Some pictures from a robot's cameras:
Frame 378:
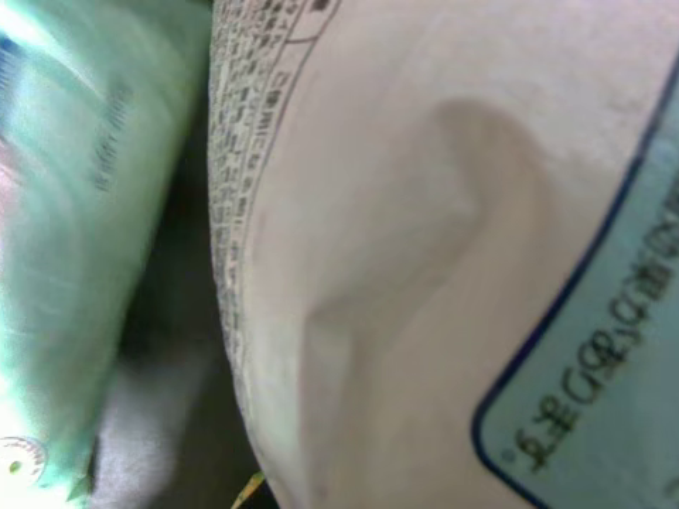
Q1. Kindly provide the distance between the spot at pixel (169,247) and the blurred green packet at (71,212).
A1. 0.9 inches

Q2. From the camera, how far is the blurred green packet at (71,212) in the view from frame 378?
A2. 4.1 inches

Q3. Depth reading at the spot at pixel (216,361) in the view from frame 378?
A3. 4.7 inches

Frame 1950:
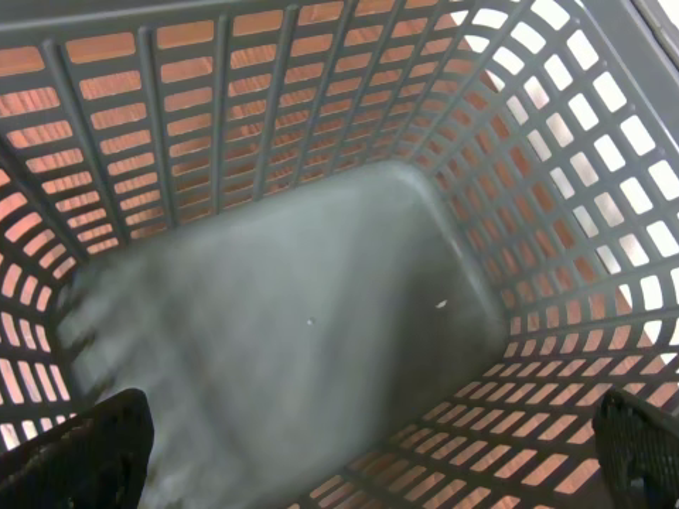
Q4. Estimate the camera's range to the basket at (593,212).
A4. 13.1 inches

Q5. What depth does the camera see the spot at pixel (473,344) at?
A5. 17.1 inches

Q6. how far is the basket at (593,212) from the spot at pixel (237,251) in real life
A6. 11.4 inches

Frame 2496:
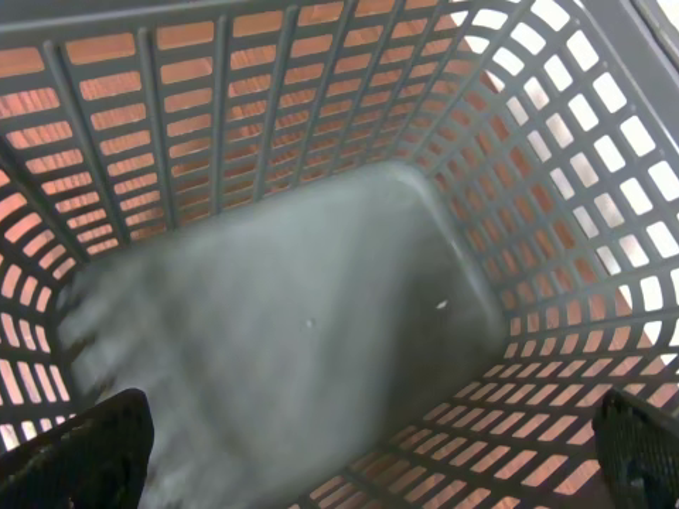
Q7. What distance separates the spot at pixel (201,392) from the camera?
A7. 14.3 inches

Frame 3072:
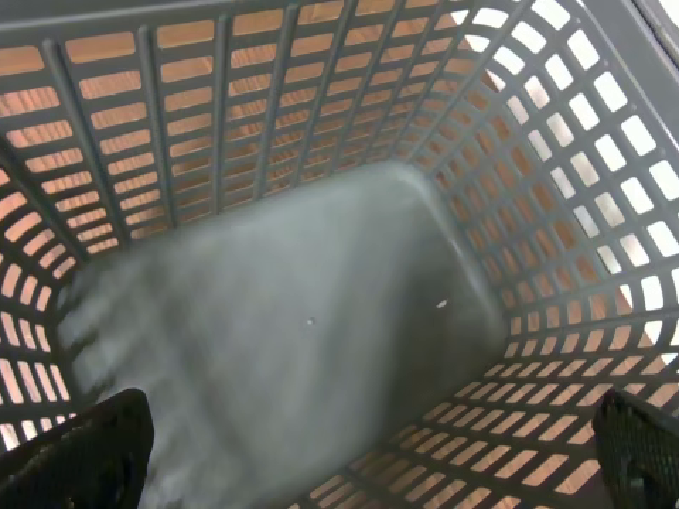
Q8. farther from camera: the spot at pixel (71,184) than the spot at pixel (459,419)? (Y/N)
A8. N

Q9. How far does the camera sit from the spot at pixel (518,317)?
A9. 17.2 inches

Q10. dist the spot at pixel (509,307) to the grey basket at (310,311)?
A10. 7.8 inches

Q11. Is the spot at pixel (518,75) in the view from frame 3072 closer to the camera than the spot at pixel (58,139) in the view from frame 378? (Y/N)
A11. N

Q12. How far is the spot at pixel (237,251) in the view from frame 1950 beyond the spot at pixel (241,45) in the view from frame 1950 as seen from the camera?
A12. 6.6 inches

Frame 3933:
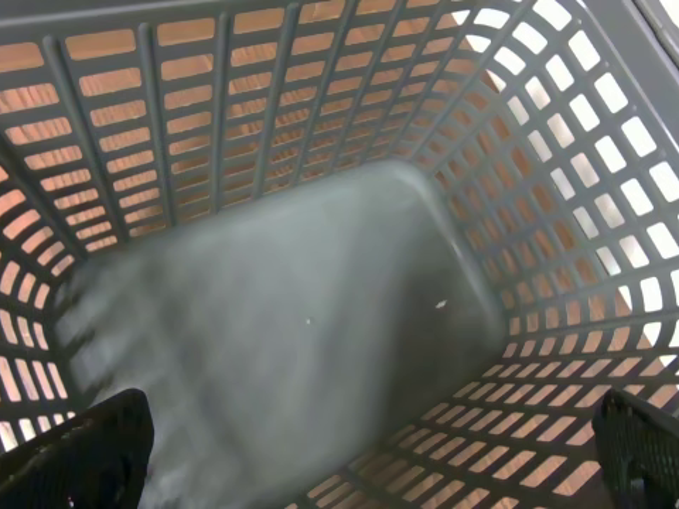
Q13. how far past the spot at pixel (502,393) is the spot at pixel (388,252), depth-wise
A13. 3.7 inches

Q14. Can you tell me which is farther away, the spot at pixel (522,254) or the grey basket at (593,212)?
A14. the spot at pixel (522,254)

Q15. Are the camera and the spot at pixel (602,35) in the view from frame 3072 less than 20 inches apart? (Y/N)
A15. Y

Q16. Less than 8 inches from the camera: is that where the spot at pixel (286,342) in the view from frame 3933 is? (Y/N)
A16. N

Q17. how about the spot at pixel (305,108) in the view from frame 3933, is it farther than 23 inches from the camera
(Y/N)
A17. N

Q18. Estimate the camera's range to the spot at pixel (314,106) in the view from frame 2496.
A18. 12.5 inches

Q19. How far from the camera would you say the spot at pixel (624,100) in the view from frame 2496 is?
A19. 11.3 inches

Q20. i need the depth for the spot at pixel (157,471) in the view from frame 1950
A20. 13.3 inches

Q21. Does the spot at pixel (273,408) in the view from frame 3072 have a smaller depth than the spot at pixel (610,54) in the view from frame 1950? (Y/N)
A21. N

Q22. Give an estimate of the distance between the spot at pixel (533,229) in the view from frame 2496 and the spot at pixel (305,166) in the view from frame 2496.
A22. 8.0 inches

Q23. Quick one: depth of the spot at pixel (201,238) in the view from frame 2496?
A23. 15.6 inches

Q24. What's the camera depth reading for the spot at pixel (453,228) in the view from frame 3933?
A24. 18.5 inches

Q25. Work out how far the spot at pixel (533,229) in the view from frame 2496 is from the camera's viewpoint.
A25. 15.2 inches

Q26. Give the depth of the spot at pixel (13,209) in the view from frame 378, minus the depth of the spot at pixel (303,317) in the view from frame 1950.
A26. -11.8 inches

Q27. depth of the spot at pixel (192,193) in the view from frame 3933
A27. 14.1 inches

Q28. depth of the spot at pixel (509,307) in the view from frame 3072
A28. 17.5 inches

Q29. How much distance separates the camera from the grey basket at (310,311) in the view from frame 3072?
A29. 16.2 inches

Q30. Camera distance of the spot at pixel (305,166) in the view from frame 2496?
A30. 15.5 inches

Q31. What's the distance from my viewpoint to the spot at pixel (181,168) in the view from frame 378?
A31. 4.5 inches

